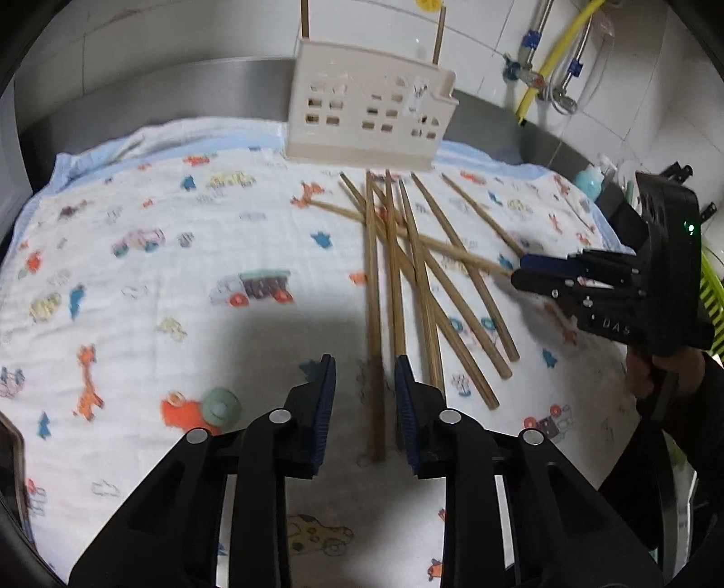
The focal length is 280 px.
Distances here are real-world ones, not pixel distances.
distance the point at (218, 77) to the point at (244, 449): 39.4 cm
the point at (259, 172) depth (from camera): 25.6 cm
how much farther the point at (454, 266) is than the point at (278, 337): 7.6 cm
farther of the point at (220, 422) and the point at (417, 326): the point at (417, 326)
